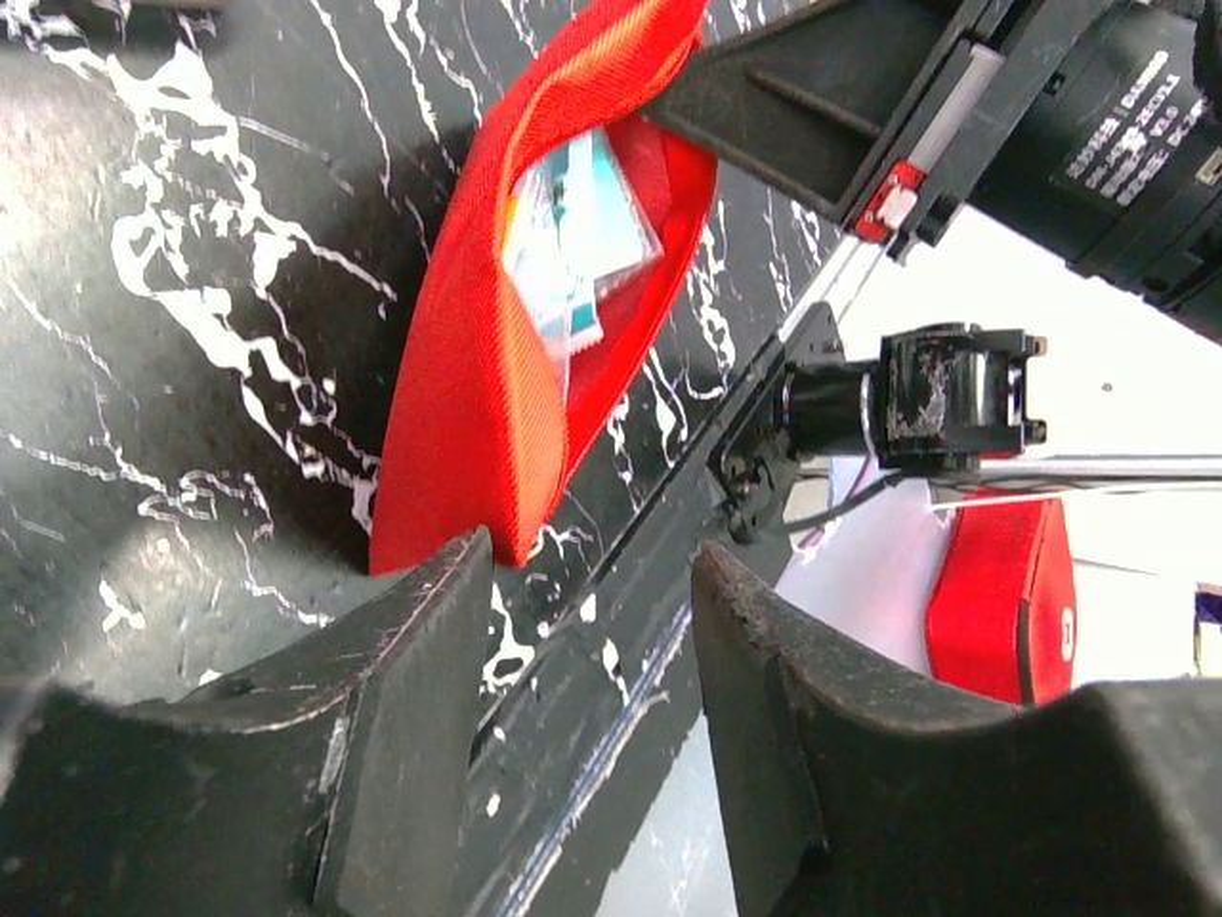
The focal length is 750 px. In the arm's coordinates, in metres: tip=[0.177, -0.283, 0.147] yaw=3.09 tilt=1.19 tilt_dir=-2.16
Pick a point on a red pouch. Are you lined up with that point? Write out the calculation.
Red pouch: at (485, 440)
Where the gripper would land if it went straight down: (520, 555)
Gap right in the image ≈ -0.008 m
Gap up in the image ≈ 0.025 m
Image right, in the arm's axes = (cos(yaw), sin(yaw)) = (cos(3.09), sin(3.09)) = (-0.999, 0.052)
Image up, in the arm's axes = (-sin(yaw), cos(yaw)) = (-0.052, -0.999)
Move = gap right × image right + gap up × image up = -0.008 × (-0.999, 0.052) + 0.025 × (-0.052, -0.999) = (0.007, -0.025) m
Target = tip + move = (0.177, -0.283) + (0.007, -0.025) = (0.184, -0.308) m
Distance to move = √(0.007² + (-0.025)²) = 0.026 m
Lined up (within 0.02 m)? 0.026 ≥ 0.02, so no
